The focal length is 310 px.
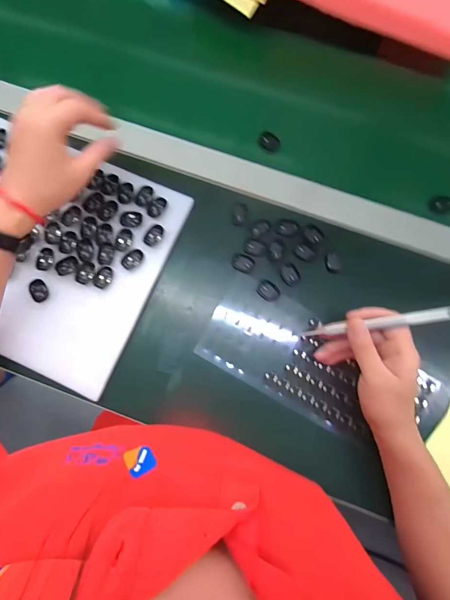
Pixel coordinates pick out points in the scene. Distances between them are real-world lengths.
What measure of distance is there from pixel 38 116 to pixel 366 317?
350 mm

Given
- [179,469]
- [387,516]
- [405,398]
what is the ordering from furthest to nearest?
[387,516], [405,398], [179,469]

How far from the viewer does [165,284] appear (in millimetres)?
366

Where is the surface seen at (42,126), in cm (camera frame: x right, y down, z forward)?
(-15.9, -15.1, 26.1)

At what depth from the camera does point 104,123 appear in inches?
12.03

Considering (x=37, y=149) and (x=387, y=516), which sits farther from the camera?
(x=387, y=516)

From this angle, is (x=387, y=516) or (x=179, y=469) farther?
(x=387, y=516)

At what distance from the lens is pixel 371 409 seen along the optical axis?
0.986 feet

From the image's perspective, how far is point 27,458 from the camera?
227 mm

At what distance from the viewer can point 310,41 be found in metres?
0.495

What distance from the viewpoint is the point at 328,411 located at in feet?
1.162

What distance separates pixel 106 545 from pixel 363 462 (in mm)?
288

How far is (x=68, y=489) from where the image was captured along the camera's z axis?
208 mm

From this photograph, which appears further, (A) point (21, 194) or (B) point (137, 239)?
(B) point (137, 239)

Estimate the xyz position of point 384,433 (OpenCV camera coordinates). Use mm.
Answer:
(151, 127, 302)

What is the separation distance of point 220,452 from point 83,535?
150 millimetres

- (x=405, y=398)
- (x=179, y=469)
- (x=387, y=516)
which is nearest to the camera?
(x=179, y=469)

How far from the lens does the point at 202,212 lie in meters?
0.380

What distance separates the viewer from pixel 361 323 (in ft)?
1.008

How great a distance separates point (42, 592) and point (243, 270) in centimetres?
31.0

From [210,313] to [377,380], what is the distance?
0.182 metres

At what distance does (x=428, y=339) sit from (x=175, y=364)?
0.302 meters

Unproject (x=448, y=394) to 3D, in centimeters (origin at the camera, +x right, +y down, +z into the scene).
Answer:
(24.9, 10.6, 35.9)
